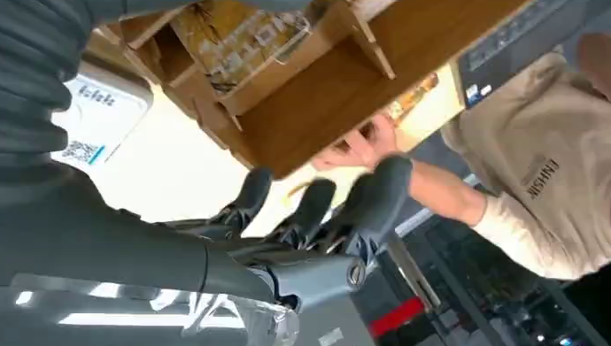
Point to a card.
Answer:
(235, 34)

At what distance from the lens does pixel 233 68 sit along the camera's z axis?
0.582 feet

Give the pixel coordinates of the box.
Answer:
(375, 61)

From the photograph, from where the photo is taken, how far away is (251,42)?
17.6cm

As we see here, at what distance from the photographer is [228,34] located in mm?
178

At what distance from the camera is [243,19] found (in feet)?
0.582

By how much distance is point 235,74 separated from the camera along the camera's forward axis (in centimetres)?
17.7

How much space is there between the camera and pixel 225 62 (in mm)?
178

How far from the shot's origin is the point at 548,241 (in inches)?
25.65

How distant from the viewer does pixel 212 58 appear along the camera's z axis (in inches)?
7.06
